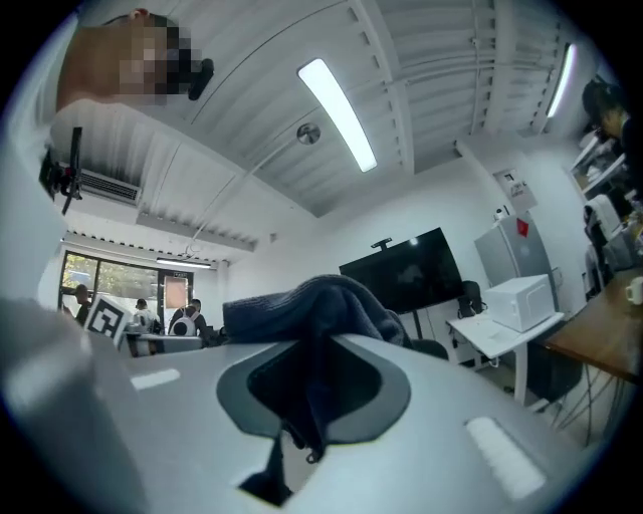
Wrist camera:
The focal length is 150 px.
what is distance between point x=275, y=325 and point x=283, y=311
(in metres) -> 0.011 meters
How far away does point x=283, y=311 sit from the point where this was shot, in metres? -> 0.094 meters
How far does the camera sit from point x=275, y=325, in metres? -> 0.093 meters
